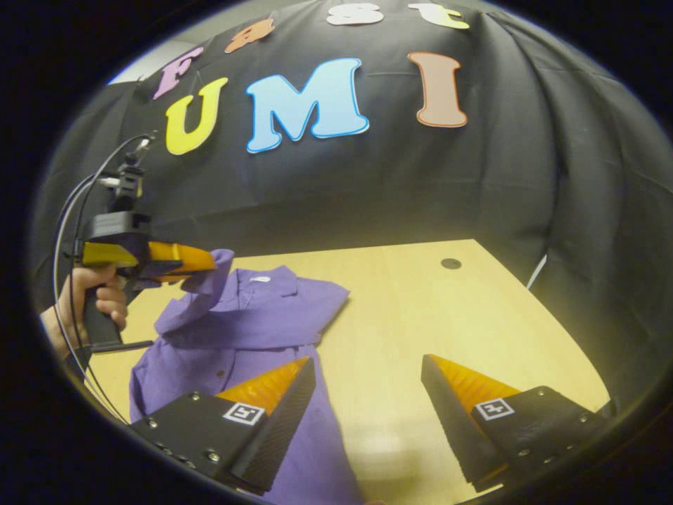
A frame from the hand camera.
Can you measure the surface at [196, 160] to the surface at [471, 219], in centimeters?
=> 91.3 centimeters
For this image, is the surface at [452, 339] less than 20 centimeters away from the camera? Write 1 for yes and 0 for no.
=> 0
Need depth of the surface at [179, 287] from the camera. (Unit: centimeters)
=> 57.4 centimeters
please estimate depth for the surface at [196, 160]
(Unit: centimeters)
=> 58.0 centimeters
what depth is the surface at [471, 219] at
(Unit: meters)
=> 0.593 meters
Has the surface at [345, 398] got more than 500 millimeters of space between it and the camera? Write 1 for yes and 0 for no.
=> 0
